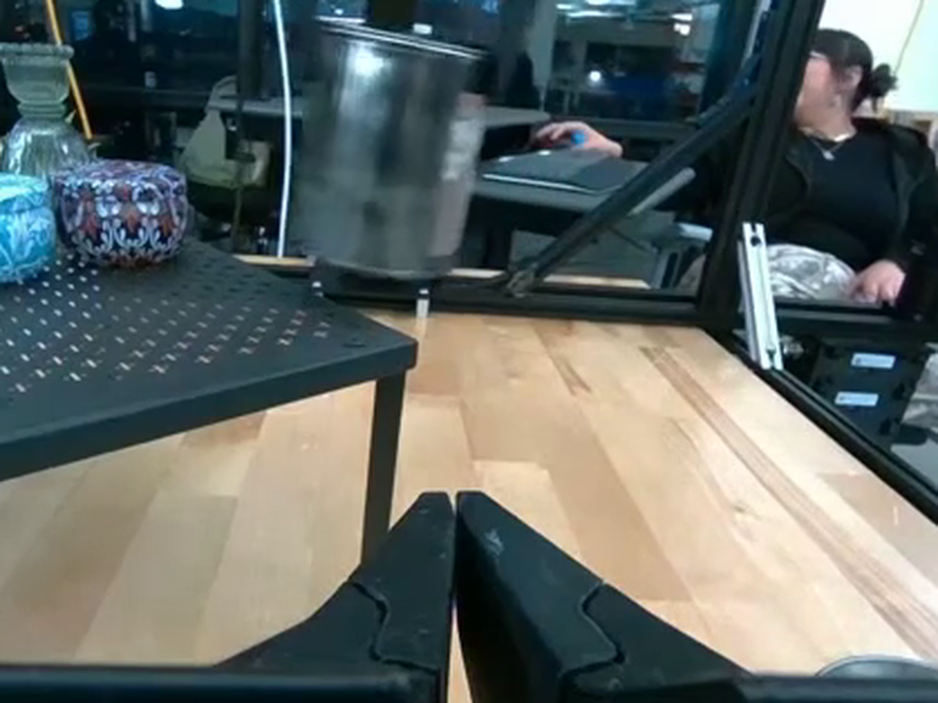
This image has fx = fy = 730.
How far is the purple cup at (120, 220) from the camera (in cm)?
33.3
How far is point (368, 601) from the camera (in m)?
0.070
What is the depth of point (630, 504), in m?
0.433
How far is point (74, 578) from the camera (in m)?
0.341
